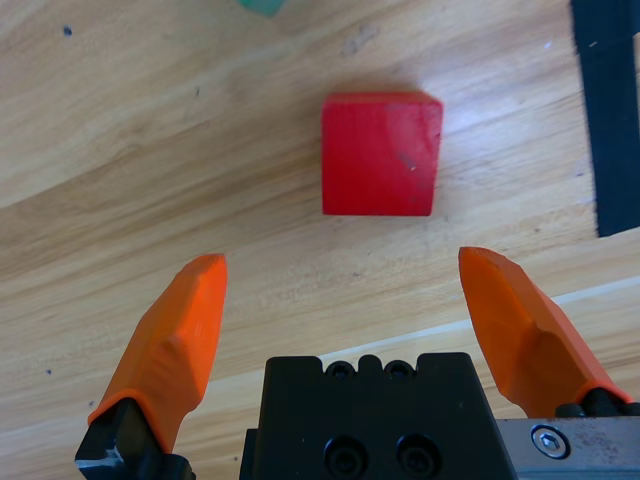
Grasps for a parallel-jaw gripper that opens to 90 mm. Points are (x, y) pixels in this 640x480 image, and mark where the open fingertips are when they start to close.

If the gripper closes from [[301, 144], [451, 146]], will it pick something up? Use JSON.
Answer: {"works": true}

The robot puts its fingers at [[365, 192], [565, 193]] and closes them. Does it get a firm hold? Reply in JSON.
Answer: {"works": false, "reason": "finger_hits_object"}

